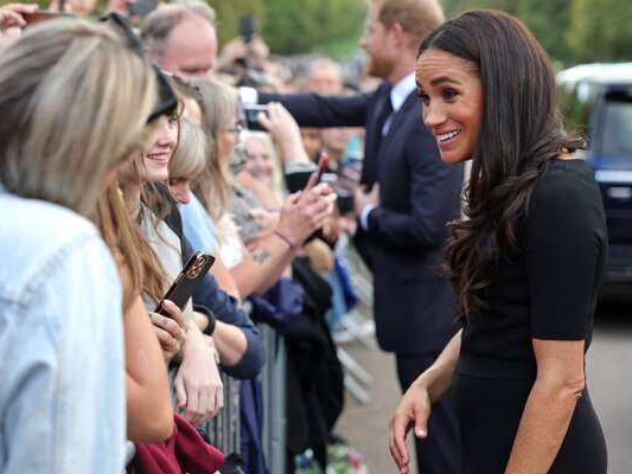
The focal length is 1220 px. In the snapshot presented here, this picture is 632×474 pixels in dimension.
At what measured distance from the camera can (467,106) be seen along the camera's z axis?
288 cm

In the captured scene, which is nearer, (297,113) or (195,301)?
(195,301)

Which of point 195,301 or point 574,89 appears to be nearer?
point 195,301

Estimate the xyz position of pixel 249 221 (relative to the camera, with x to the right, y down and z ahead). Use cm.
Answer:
(-29, -7, 526)

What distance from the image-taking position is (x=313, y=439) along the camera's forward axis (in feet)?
19.5

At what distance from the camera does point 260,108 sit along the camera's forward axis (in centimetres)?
542

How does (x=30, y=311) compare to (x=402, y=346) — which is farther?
(x=402, y=346)

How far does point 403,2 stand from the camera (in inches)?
215

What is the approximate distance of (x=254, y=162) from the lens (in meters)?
6.23

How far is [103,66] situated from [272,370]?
149 inches

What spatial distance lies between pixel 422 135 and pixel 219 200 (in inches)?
40.4

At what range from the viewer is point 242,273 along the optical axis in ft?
15.0

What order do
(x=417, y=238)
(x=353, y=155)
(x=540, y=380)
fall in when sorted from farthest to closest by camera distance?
(x=353, y=155) > (x=417, y=238) > (x=540, y=380)

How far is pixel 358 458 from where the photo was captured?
7057 mm

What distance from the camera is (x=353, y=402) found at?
8.81m

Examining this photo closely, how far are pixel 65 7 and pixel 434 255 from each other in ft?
6.58

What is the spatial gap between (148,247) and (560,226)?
2.93 ft

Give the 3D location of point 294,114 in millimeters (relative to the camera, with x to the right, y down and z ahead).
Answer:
(-103, -595, 5923)

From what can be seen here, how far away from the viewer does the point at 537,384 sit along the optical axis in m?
2.67

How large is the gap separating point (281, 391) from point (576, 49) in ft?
104

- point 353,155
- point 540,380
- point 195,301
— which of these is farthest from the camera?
point 353,155

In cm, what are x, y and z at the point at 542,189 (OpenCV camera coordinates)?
(49, -10, 266)

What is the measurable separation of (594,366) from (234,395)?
5672 mm
